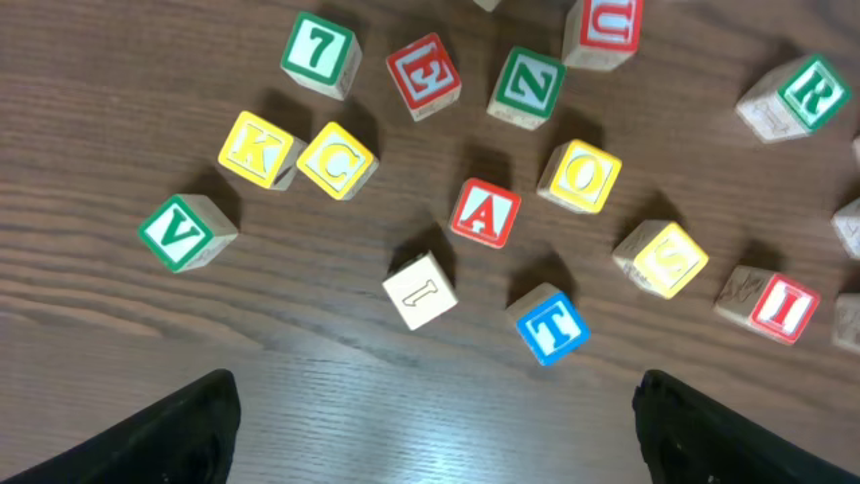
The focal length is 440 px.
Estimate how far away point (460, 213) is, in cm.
22.4
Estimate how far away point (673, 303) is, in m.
0.26
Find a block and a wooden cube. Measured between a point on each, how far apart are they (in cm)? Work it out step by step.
Block: at (190, 230), depth ≈ 22.2 cm
Wooden cube: at (661, 260), depth ≈ 22.8 cm
Offset across the image ≈ 24.5 cm
Depth offset = 22.8 - 22.2 = 0.6 cm
Total distance = √(offset across the image² + depth offset²) = √(24.5² + 0.6²) = 24.5 cm
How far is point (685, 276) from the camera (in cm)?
22.9
